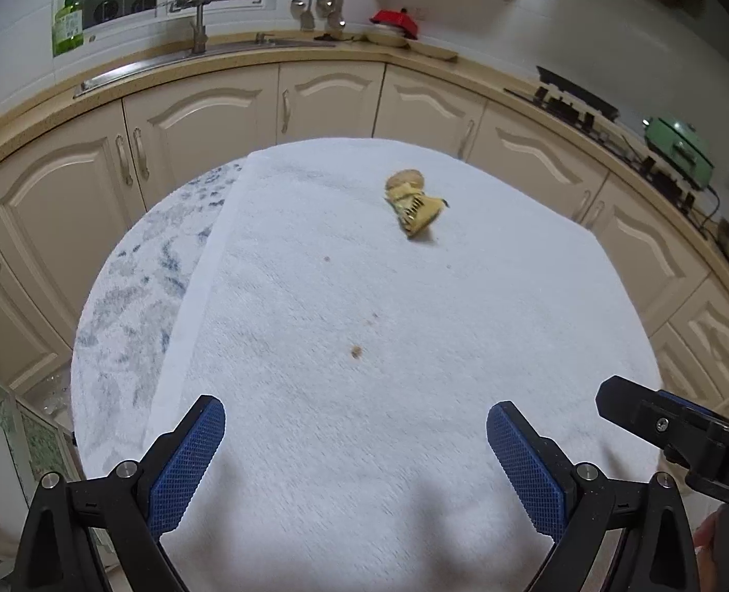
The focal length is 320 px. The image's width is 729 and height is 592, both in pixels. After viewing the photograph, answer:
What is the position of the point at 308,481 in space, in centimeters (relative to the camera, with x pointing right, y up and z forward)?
(-3.0, -10.0, 15.2)

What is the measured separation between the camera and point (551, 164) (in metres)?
0.733

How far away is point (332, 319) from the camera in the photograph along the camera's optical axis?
0.749 ft

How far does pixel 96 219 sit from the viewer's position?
59.6cm

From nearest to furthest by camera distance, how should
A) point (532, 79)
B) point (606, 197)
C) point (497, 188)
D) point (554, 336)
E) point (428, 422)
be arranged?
1. point (428, 422)
2. point (554, 336)
3. point (497, 188)
4. point (606, 197)
5. point (532, 79)

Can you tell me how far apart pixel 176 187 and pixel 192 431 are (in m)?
0.870

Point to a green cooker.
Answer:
(680, 146)

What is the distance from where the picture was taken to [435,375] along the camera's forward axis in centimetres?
21.2

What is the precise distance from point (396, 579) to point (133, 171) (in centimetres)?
90.0

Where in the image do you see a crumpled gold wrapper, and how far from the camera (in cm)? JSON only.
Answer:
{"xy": [414, 206], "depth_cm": 31.5}

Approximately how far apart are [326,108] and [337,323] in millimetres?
941

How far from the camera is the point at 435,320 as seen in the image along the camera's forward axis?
9.59 inches

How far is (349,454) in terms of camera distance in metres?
0.167

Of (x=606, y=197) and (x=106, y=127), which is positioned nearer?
(x=106, y=127)

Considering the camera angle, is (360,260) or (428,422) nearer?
(428,422)

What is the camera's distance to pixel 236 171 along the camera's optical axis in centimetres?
34.6

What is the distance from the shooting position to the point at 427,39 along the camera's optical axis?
1.227 meters

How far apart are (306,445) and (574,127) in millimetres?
1015

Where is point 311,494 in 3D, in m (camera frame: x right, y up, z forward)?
(-0.028, -0.106, 0.147)

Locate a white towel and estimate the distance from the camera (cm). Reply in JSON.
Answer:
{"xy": [379, 363], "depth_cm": 21.1}
